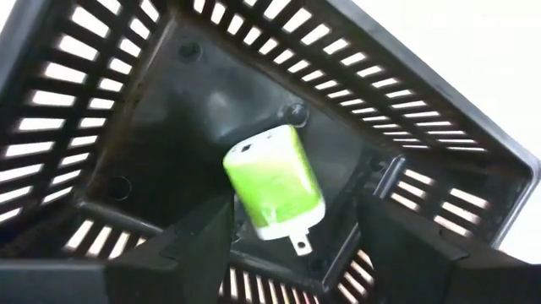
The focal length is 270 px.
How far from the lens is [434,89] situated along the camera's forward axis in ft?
0.262

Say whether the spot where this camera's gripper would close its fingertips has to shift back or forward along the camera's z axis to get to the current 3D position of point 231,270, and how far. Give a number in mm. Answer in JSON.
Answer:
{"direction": "forward", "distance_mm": 19}

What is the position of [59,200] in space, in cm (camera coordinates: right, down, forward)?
(-7.5, 1.6, 9.6)

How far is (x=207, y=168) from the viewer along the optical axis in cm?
11.9

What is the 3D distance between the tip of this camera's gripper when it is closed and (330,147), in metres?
0.037

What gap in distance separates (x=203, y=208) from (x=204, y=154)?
0.112ft

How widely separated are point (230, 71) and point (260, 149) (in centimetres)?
3.9

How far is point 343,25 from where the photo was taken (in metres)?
0.070

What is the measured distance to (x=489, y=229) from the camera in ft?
0.338

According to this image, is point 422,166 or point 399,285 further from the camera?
point 422,166

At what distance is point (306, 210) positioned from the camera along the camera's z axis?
9.9 cm

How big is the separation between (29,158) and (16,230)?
2.6 cm

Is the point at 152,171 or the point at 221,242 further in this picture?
the point at 152,171

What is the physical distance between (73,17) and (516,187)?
0.483 ft

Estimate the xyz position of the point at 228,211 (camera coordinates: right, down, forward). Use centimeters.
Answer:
(-1.5, 2.0, 9.4)

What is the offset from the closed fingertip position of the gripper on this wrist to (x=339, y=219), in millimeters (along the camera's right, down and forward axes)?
(25, 15, 35)

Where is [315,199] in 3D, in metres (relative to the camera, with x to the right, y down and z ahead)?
(0.016, 0.016, 0.099)

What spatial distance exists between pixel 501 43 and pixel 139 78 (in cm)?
18.7

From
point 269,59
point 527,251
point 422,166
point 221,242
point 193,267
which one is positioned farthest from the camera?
point 527,251

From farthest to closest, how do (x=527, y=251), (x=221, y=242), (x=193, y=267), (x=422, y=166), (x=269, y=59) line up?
1. (x=527, y=251)
2. (x=422, y=166)
3. (x=269, y=59)
4. (x=221, y=242)
5. (x=193, y=267)

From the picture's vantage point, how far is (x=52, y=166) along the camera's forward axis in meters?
0.083

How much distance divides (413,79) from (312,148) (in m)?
0.059

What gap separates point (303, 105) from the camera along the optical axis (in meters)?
0.125

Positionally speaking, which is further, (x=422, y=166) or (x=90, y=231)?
(x=422, y=166)

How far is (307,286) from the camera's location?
0.482ft

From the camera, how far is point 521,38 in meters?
0.154

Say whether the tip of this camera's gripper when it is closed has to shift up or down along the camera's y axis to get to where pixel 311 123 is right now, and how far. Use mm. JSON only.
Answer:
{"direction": "up", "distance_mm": 34}
